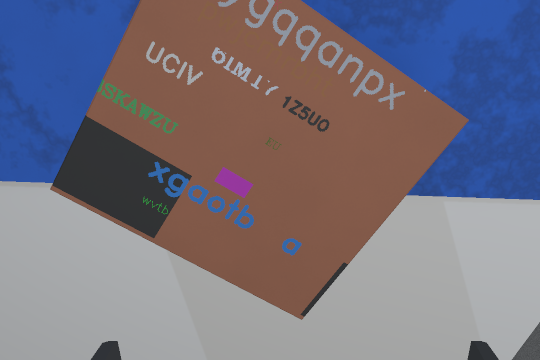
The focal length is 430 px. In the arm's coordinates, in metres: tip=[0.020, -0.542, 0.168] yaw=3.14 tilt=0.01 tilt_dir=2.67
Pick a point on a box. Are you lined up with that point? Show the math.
Box: at (253, 142)
Where the gripper would land: (289, 163)
Gap right in the picture ~ -0.017 m
Gap up in the picture ~ 0.011 m
Picture right, in the arm's axes = (cos(yaw), sin(yaw)) = (cos(3.14), sin(3.14)) = (-1.000, 0.002)
Picture up, in the arm's axes = (-sin(yaw), cos(yaw)) = (-0.002, -1.000)
Move = gap right * picture right + gap up * picture up = -0.017 * (-1.000, 0.002) + 0.011 * (-0.002, -1.000) = (0.017, -0.011) m
Goal = tip + move = (0.020, -0.542) + (0.017, -0.011) = (0.037, -0.553) m
Distance to move = sqrt(0.017**2 + (-0.011)**2) = 0.02025 m
Lined up (within 0.02 m)? 0.02025 >= 0.02, so no
